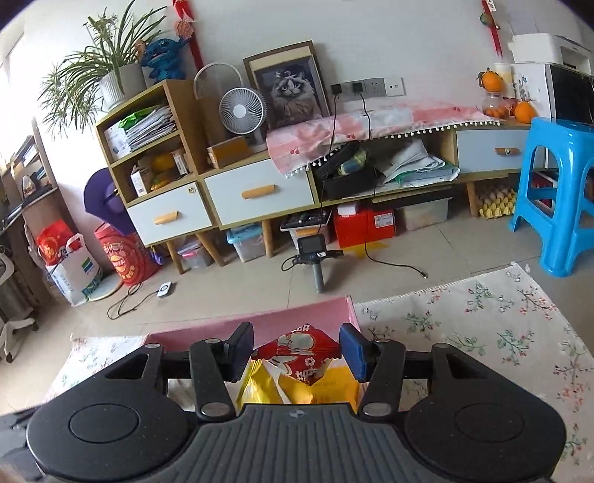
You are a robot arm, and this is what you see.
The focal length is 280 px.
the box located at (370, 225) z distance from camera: 994 millimeters
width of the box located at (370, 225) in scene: 125 millimeters
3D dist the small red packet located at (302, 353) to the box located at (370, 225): 926 millimeters
